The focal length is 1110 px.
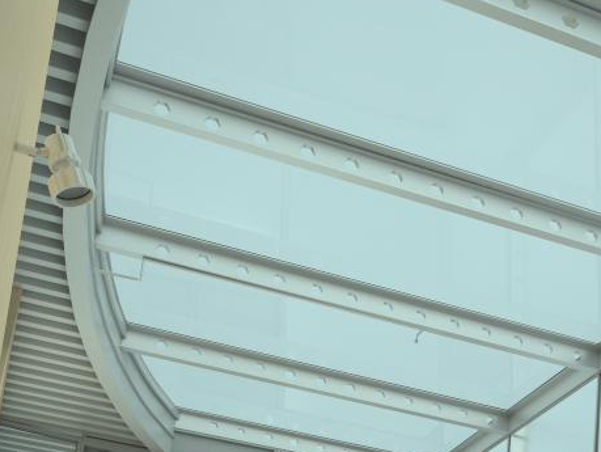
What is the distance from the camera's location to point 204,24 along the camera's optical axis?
6955 millimetres

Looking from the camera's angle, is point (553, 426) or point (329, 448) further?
point (329, 448)

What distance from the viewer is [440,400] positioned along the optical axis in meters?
11.0

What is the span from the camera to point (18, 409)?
1104 cm

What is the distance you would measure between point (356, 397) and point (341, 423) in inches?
48.3

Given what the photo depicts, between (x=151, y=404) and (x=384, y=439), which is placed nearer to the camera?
(x=151, y=404)

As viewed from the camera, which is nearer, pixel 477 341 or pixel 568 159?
pixel 568 159

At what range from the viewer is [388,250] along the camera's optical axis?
8.78 meters

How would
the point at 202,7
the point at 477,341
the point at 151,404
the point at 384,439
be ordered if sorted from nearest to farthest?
the point at 202,7
the point at 477,341
the point at 151,404
the point at 384,439

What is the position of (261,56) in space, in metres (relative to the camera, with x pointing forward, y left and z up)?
(7.13, 0.21, 0.91)

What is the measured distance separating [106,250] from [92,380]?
1.90 metres

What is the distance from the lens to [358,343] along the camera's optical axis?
10181mm

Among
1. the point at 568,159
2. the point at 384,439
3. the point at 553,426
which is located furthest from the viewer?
the point at 384,439

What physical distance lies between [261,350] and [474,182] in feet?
11.0

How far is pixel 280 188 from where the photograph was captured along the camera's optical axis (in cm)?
823

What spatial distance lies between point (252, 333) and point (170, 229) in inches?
66.7

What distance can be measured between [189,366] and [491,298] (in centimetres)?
323

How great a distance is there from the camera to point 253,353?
10539mm

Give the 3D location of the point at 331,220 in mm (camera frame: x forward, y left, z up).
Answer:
(8505, -228, 31)

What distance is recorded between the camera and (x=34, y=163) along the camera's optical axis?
7.54 m

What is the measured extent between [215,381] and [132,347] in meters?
1.24

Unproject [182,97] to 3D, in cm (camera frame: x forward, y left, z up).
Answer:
(745, 69, 71)

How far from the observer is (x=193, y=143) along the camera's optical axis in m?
7.91
